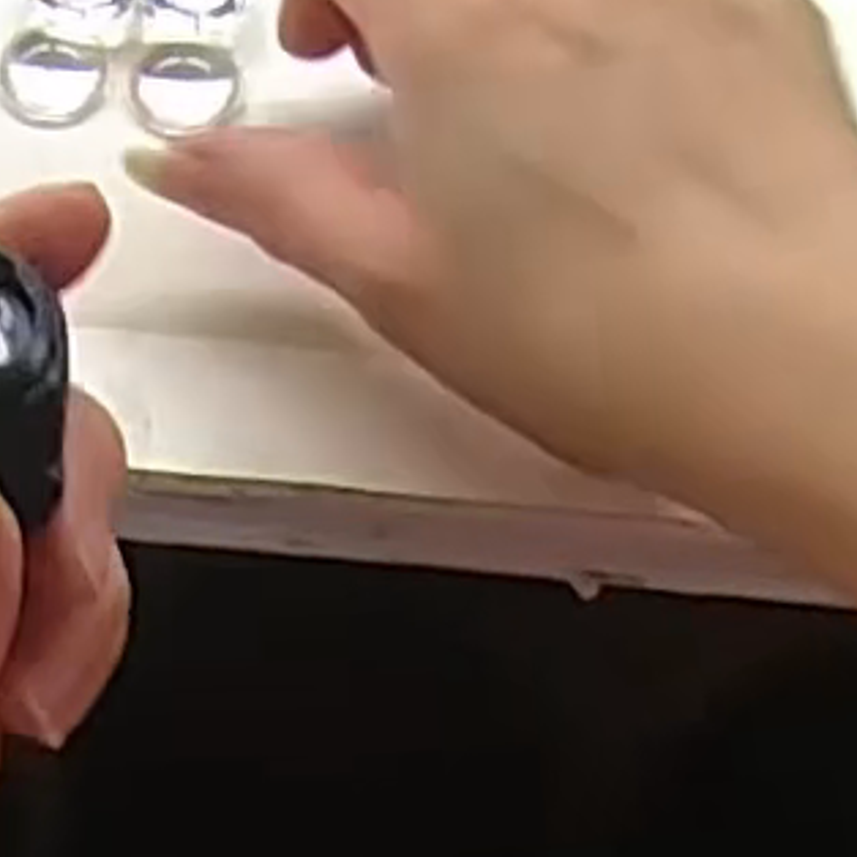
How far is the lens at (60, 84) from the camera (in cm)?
33.4
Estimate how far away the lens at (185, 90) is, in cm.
33.5
